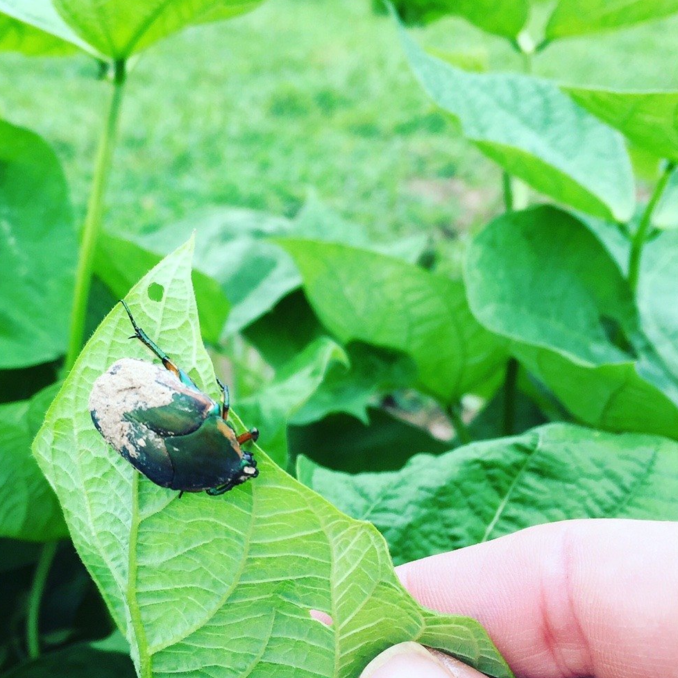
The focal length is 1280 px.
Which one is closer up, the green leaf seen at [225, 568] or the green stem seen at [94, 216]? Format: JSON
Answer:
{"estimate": "green leaf"}
